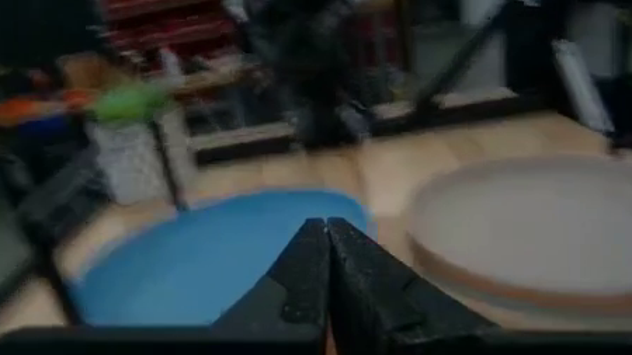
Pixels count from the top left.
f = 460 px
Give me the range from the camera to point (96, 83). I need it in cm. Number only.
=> 327.8
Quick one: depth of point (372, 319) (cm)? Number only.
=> 6.6
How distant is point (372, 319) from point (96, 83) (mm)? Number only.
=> 3683
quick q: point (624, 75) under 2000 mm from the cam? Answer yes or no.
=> Yes.
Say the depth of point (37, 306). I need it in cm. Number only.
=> 44.2
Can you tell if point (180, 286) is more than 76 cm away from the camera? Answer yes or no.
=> No.
